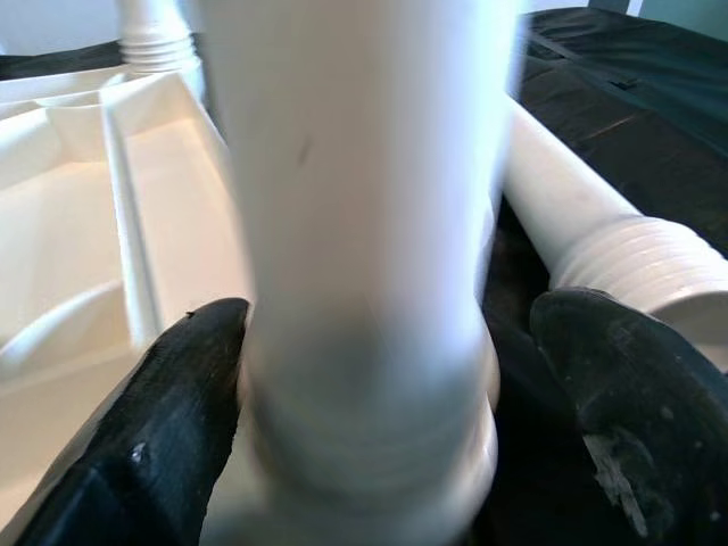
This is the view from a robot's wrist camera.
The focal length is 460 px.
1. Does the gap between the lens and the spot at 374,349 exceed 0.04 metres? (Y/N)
Y
